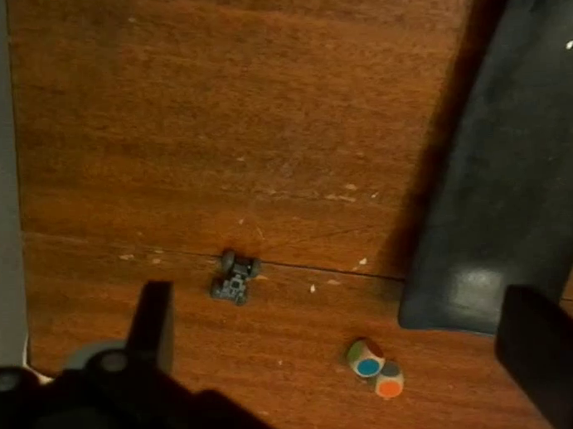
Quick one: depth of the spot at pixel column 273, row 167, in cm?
38.3

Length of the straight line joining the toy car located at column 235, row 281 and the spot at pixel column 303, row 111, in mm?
123

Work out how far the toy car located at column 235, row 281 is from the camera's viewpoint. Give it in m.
0.408

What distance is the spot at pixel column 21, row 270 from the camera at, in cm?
131.2

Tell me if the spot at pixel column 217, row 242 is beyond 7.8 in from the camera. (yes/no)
Yes.

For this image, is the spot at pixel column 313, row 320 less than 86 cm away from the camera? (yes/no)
Yes.

